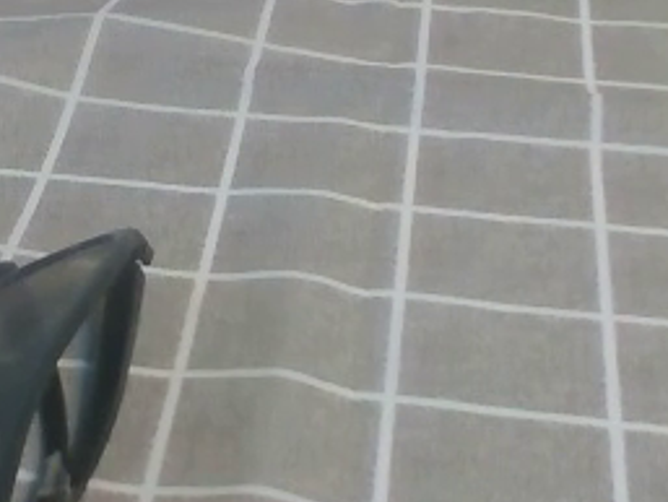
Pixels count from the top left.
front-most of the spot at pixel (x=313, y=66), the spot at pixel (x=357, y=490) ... The spot at pixel (x=357, y=490)
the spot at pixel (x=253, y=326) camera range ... 37.1 cm
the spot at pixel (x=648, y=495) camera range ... 33.6 cm
